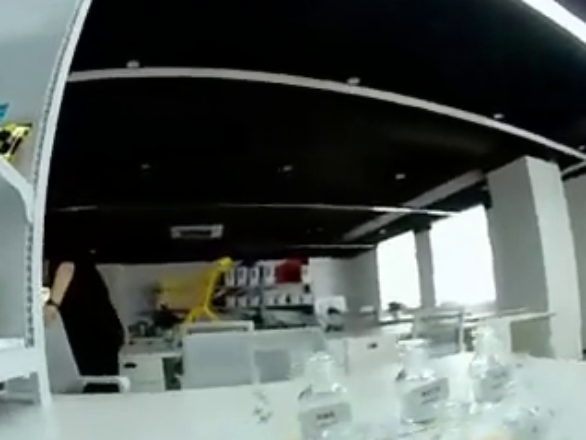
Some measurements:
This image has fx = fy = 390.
Input: Measure the straight-line distance from point (233, 242) to point (468, 232). Use metres. Answer in JSON.
Output: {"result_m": 3.59}
Input: Measure the straight-line distance from point (478, 34) to point (515, 208). Use metres. Answer in JSON.
Output: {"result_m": 2.37}
Input: Measure the straight-line distance from point (533, 426) to point (363, 166). Use metres. Answer in JSON.
Output: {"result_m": 4.37}
Input: Need depth of point (233, 242) from the camera. Use metres. Answer in JSON.
Output: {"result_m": 6.10}
